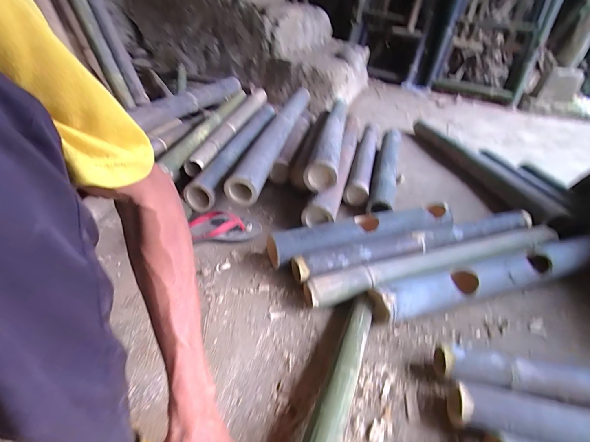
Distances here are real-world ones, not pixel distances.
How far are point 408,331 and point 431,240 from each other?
0.722ft

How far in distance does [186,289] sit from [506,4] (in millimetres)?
1962

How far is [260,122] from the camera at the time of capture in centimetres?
102.1

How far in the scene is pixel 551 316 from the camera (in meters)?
0.57

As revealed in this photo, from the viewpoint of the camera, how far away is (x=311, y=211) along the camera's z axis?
2.336ft

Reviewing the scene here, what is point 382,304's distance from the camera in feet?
1.75

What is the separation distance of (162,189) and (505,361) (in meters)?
0.53

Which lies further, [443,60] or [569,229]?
[443,60]

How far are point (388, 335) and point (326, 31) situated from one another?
2.18 metres

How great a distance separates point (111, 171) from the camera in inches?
8.27

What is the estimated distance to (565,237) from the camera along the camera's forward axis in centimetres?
67.8

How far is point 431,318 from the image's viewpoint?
57.2 centimetres

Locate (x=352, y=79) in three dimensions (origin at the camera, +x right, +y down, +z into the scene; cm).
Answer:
(39.3, -97.4, 205.0)

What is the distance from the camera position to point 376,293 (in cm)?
54.2

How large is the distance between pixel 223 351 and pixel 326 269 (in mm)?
241

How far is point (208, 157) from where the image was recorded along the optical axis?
799 mm

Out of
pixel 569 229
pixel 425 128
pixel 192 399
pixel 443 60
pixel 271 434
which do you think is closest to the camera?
pixel 192 399

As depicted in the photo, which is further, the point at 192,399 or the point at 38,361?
the point at 192,399

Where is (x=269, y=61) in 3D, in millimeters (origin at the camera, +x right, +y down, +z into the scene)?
(-140, -882, 1649)

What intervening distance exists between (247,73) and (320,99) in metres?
0.47

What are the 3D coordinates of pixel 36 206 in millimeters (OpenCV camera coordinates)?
(-116, -7, 135)

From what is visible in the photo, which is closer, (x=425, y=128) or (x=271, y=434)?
(x=271, y=434)

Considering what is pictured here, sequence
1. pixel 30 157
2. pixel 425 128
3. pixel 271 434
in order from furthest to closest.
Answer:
pixel 425 128 > pixel 271 434 > pixel 30 157
